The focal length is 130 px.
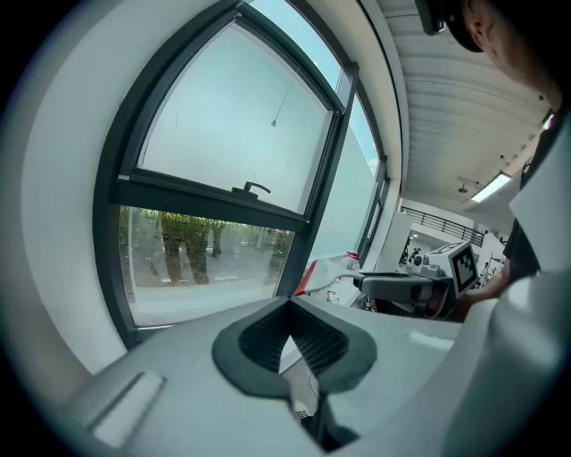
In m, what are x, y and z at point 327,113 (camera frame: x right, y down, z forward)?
(0.257, -0.792, 0.740)

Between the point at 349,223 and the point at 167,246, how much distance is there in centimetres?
166.7

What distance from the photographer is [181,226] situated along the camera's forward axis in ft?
1.480

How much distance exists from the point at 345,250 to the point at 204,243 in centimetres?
168.5

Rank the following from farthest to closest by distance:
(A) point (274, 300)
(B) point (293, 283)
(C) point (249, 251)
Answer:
(B) point (293, 283) > (C) point (249, 251) > (A) point (274, 300)

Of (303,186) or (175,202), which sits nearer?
(175,202)

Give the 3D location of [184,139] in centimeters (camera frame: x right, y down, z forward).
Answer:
(-34.4, -29.2, 32.3)

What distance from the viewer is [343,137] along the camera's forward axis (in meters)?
0.761

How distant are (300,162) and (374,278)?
72.9 cm

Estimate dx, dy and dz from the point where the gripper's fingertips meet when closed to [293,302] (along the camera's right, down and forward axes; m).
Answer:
(-0.005, 0.003, -0.012)

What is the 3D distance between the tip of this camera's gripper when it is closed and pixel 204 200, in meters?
0.428

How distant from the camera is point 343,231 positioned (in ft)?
4.978

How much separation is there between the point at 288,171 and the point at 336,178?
1.906 ft

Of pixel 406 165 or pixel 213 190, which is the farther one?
pixel 406 165

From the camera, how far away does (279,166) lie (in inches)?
25.08

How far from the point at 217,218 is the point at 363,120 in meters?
1.836

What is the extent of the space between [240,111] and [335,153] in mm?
588

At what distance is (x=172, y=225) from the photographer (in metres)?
0.423

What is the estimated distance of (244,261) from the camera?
2.376 feet

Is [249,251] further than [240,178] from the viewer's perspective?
Yes

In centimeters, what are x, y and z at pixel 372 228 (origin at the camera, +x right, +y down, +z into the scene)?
(165.8, -2.5, 248.6)

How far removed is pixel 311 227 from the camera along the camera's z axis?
81.1 cm

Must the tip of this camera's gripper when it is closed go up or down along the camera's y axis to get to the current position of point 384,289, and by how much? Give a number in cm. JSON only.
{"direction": "down", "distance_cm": 2.7}

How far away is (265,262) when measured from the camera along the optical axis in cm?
84.2

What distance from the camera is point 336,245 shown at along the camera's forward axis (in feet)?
4.817

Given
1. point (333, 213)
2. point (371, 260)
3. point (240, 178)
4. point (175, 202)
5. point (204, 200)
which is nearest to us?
point (175, 202)

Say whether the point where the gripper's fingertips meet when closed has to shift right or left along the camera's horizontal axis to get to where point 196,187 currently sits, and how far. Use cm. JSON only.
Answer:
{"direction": "left", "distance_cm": 30.0}
